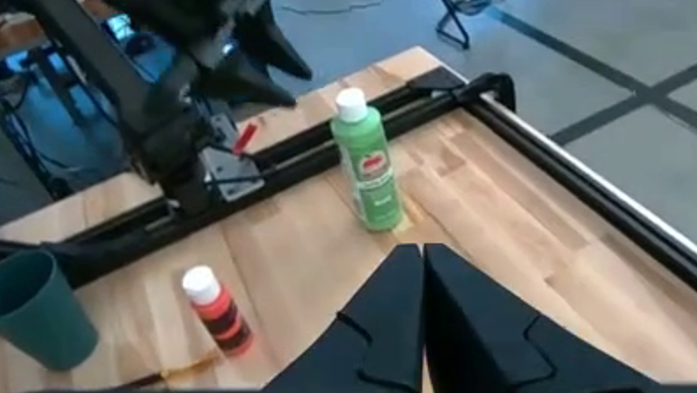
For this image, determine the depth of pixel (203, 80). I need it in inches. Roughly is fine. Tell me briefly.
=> Along the camera's viewing axis, pixel (203, 80) is 18 inches out.
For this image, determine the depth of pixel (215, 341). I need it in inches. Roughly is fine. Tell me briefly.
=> Along the camera's viewing axis, pixel (215, 341) is 21 inches out.
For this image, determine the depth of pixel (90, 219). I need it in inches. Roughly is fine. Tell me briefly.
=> Along the camera's viewing axis, pixel (90, 219) is 30 inches out.
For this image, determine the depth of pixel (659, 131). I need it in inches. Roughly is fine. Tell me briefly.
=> Along the camera's viewing axis, pixel (659, 131) is 74 inches out.
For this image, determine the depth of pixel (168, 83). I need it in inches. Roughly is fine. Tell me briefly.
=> Along the camera's viewing axis, pixel (168, 83) is 16 inches out.
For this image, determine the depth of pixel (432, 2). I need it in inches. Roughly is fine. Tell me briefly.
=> Along the camera's viewing axis, pixel (432, 2) is 117 inches out.
